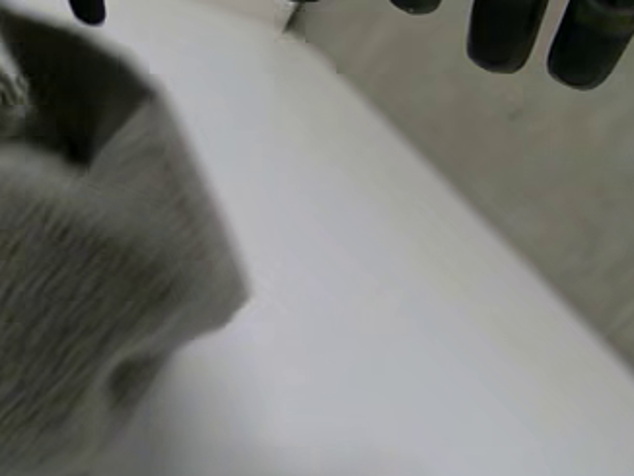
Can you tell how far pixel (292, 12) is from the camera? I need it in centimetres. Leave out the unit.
99.0
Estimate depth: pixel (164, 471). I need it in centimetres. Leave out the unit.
33.0
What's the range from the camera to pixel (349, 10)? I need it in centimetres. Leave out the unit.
94.0
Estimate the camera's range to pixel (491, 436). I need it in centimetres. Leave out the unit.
49.3
